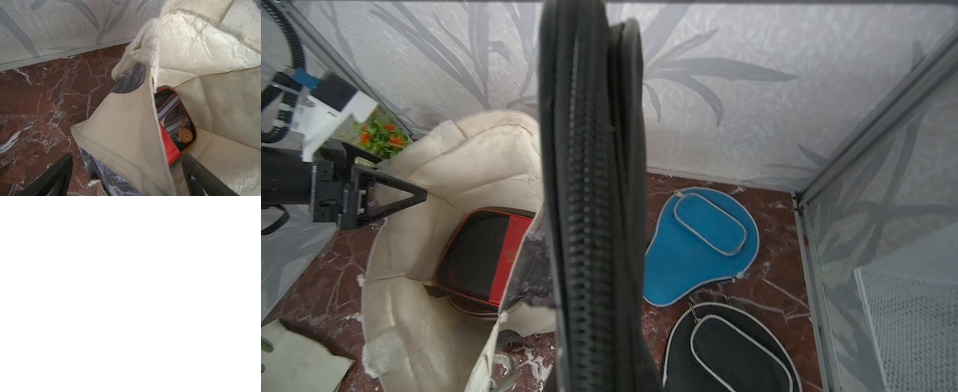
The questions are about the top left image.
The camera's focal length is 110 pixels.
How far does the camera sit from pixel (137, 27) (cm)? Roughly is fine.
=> It's about 43 centimeters away.
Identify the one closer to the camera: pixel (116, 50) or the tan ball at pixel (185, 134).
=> The tan ball at pixel (185, 134), I think.
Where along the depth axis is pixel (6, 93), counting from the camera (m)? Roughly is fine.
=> Around 0.28 meters.
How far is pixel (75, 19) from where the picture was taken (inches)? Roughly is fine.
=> Roughly 12 inches.
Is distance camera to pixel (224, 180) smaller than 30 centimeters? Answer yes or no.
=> yes
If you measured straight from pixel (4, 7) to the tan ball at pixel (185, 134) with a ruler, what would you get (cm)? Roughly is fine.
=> I get 50 centimeters.
